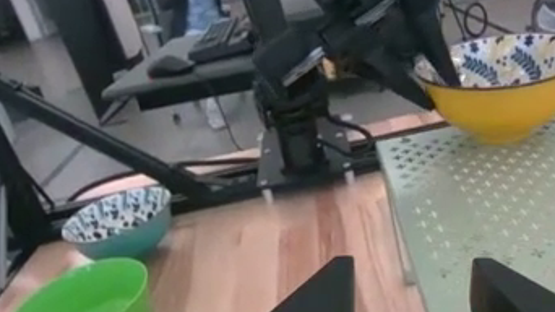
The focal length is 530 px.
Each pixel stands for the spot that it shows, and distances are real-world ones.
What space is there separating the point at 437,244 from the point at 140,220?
1.550 ft

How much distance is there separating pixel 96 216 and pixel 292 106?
0.878 ft

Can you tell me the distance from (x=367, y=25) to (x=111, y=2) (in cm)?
415.0

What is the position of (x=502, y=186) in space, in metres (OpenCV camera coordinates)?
(0.138, 0.018, 0.306)

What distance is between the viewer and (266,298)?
1.628 ft

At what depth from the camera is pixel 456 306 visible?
0.735 ft

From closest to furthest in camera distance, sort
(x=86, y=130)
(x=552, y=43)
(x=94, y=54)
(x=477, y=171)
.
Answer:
1. (x=477, y=171)
2. (x=552, y=43)
3. (x=86, y=130)
4. (x=94, y=54)

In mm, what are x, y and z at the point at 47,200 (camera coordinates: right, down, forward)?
(-319, 65, 797)

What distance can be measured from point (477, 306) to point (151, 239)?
0.541 meters

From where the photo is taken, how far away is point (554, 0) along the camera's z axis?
10.934ft

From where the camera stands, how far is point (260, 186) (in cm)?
68.7

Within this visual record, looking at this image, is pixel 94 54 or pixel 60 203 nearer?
pixel 60 203

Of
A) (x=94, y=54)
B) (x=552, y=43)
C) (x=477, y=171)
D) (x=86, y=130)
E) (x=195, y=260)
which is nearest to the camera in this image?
(x=477, y=171)

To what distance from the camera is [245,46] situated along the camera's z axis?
125.9 cm

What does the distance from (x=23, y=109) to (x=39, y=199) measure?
124 mm

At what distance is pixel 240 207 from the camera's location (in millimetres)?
685

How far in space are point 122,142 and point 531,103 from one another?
50.6 cm

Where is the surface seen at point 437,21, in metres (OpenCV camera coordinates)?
(0.113, -0.094, 0.363)

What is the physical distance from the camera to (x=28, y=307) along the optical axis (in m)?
0.508

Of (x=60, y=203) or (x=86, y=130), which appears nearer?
(x=86, y=130)

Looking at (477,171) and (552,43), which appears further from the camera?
(552,43)

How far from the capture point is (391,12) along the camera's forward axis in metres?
0.367

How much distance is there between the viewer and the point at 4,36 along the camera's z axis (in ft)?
15.160
